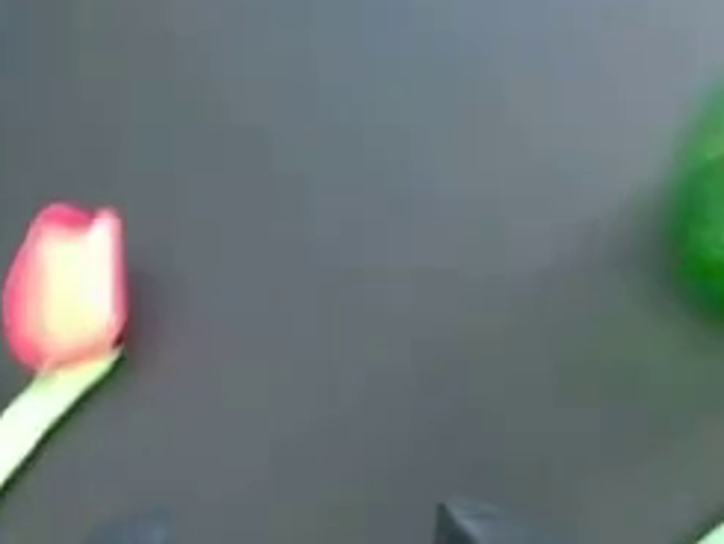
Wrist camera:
Between the surface at (690, 462) and the surface at (33, 205), the lens is nearest to the surface at (690, 462).
The depth of the surface at (536, 507) is 29.7 cm.
A string stretched from the surface at (33, 205) to the surface at (690, 462) would measure 24.0 cm.
The surface at (273, 125) lies at a distance from the surface at (536, 507) of about 16.1 cm.
In the comparison between the surface at (273, 125) and the surface at (489, 489), the closer to the camera is the surface at (489, 489).
The surface at (651, 75) lies at roughly 34.8 cm from the camera.
